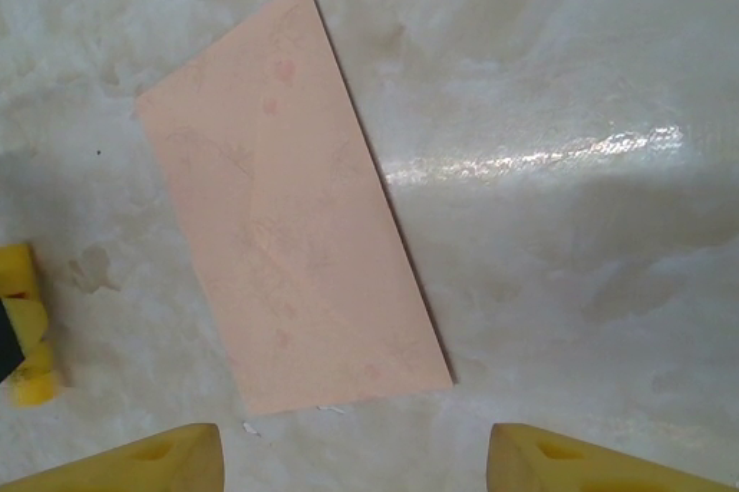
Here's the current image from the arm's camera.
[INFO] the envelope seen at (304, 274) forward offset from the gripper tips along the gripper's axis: 13.6 centimetres
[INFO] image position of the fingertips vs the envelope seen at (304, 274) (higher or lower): lower
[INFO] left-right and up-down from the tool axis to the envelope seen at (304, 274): 2.0 centimetres left, 4.3 centimetres down
